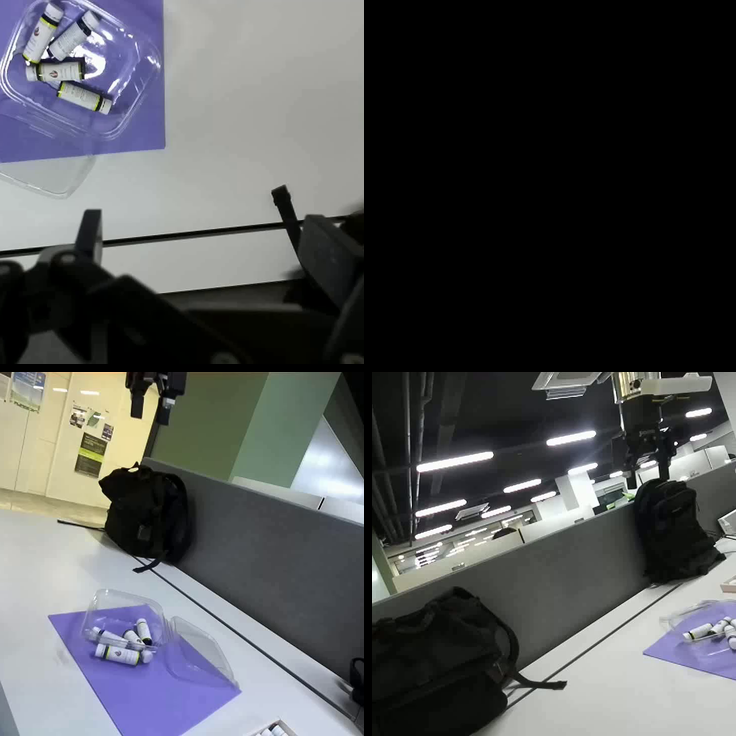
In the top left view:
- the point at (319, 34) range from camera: 568mm
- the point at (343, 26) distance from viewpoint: 569mm
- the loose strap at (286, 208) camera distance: 753mm
